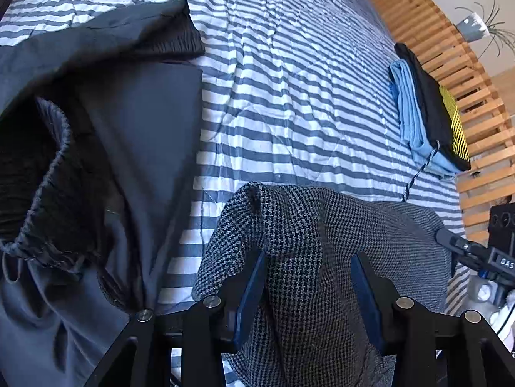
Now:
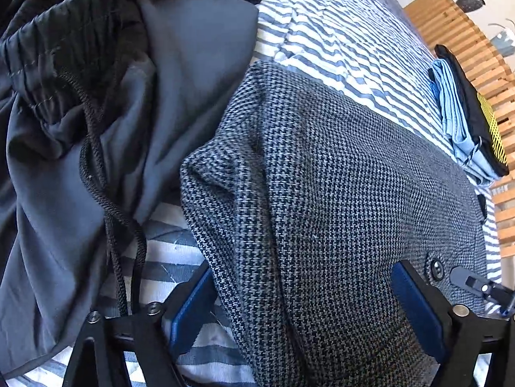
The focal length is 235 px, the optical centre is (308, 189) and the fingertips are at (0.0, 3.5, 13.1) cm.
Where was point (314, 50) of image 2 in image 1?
[260, 98]
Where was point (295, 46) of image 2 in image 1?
[241, 100]
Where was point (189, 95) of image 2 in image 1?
[155, 209]
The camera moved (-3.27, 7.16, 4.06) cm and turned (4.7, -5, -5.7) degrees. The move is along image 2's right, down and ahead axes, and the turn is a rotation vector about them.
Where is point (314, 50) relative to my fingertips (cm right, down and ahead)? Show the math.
Same point in image 1: (260, 98)
Lens distortion: too large to triangulate
Estimated depth ≈ 25.8 cm
Right of the camera ≈ 0.7 cm
Down from the camera ≈ -17.5 cm
Offset = (right, down, depth) − fingertips = (0.7, -17.5, 25.8) − (0.0, 3.5, 13.1) = (0.7, -21.0, 12.7) cm
Between the fingers? no
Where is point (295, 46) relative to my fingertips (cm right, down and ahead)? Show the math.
Same point in image 1: (241, 100)
Lens distortion: too large to triangulate
Estimated depth ≈ 23.8 cm
Right of the camera ≈ -1.5 cm
Down from the camera ≈ -16.7 cm
Offset = (right, down, depth) − fingertips = (-1.5, -16.7, 23.8) − (0.0, 3.5, 13.1) = (-1.5, -20.2, 10.7) cm
Between the fingers? no
